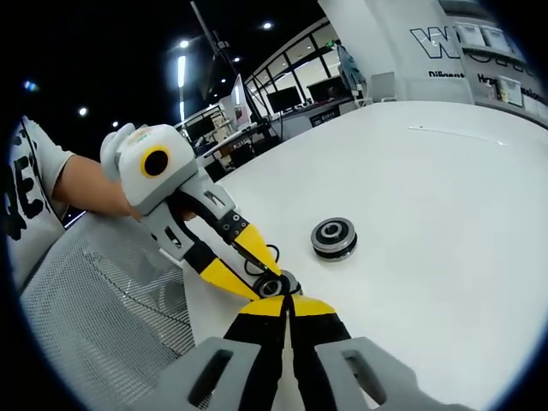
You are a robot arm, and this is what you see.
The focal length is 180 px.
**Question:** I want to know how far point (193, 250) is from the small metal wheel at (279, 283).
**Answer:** 0.074m.

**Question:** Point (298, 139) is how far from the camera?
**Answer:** 0.643m.

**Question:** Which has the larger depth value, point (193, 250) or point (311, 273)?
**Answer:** Point (311, 273).

